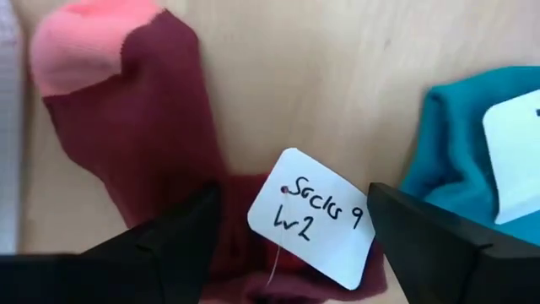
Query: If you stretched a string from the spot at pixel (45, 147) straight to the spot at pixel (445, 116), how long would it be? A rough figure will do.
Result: 16 centimeters
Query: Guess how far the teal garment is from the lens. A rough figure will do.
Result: 10 centimeters
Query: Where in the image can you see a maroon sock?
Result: (143, 127)
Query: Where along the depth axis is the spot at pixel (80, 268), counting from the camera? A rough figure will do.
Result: 4 centimeters
